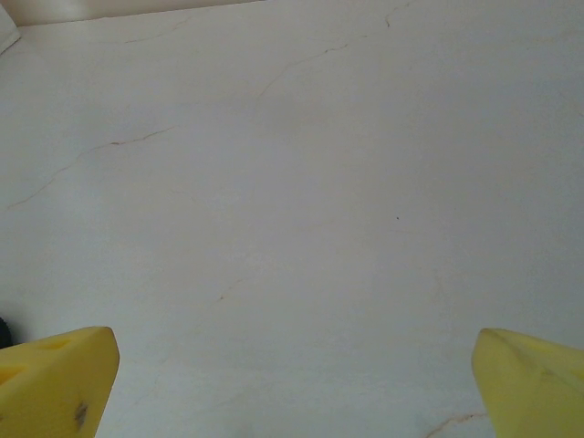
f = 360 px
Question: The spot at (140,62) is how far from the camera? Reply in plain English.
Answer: 13.3 in.

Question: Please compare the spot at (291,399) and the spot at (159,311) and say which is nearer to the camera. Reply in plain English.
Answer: Should be the spot at (291,399).

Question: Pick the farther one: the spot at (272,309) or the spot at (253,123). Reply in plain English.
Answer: The spot at (253,123), I'd say.

